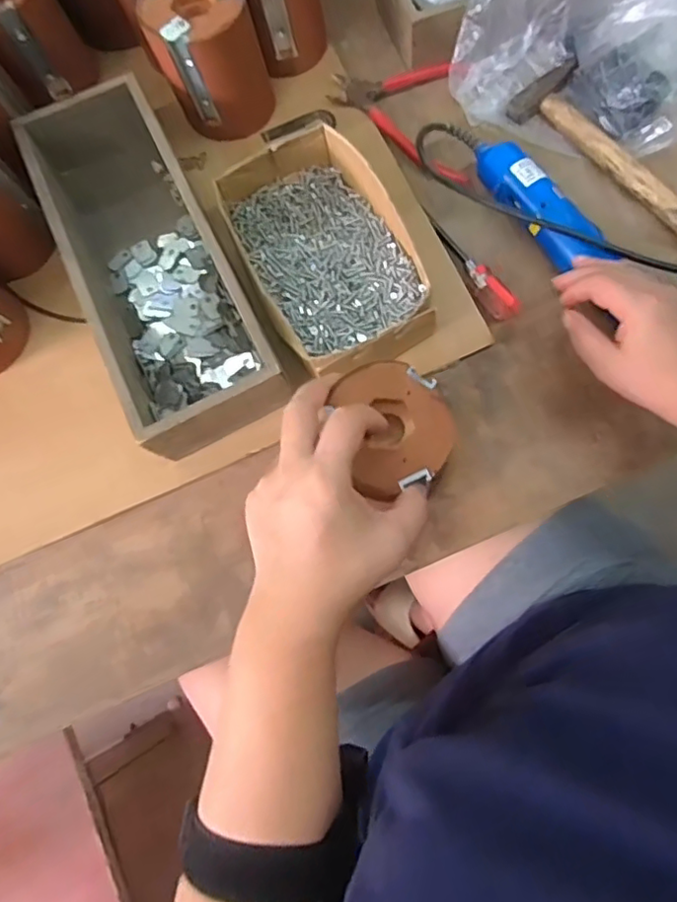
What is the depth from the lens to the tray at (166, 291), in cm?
43.7
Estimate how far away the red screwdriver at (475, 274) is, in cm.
46.4
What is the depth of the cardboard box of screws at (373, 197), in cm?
44.3
